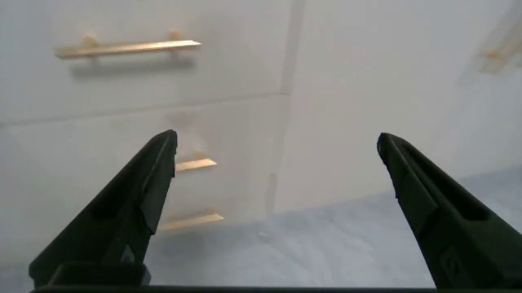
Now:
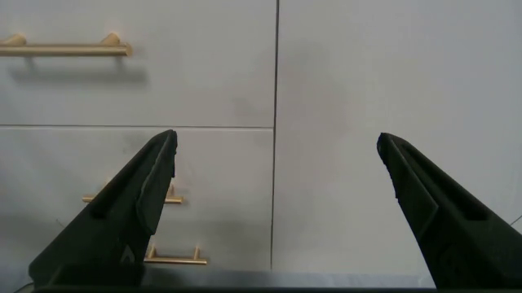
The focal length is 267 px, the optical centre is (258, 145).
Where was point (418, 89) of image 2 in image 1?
[369, 60]
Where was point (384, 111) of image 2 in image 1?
[351, 75]
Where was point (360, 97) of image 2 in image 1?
[338, 68]
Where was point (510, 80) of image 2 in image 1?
[415, 50]
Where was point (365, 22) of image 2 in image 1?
[343, 22]
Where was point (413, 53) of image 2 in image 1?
[367, 38]
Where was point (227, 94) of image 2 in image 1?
[258, 73]
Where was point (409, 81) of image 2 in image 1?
[365, 55]
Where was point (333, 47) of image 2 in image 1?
[325, 38]
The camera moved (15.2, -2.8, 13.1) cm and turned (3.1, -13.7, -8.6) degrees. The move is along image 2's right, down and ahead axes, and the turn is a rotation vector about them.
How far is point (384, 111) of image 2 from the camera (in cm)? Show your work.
In image 1: (351, 75)
Lens distortion: small
Corrected for the turn = (351, 75) rotated by (-3.1, 13.7, 8.6) degrees = (439, 104)
Parallax in x = 439 - 384 = 55 px
Pixels from centre = 439 - 258 = 181 px
Depth = (focal length * move right - pixels from centre * move ahead) / parallax = (267 * 15.2 - 181 * 13.1) / 55 = (4058.4 - 2371.1) / 55 = 1687.3 / 55 = 30.7 cm
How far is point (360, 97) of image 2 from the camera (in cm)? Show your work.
In image 1: (338, 68)
Lens distortion: small
Corrected for the turn = (338, 68) rotated by (-3.1, 13.7, 8.6) degrees = (424, 95)
Parallax in x = 424 - 360 = 64 px
Pixels from centre = 424 - 258 = 166 px
Depth = (focal length * move right - pixels from centre * move ahead) / parallax = (267 * 15.2 - 166 * 13.1) / 64 = (4058.4 - 2174.6) / 64 = 1883.8 / 64 = 29.4 cm
